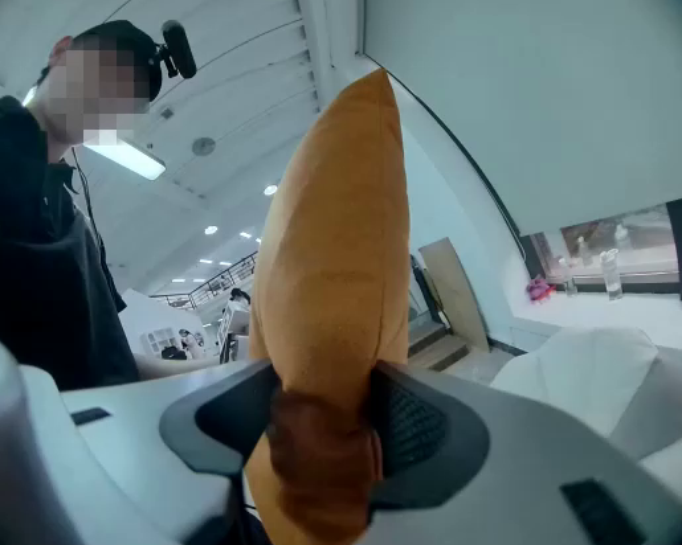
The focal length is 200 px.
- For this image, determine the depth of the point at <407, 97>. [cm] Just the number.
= 112.1
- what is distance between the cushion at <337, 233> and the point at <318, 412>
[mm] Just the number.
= 78
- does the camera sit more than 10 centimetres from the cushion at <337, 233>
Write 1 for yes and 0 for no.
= 0
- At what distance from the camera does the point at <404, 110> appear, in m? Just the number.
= 1.126
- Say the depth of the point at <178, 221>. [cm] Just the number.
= 232.8
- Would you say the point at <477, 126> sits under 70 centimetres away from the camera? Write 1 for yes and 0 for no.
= 0
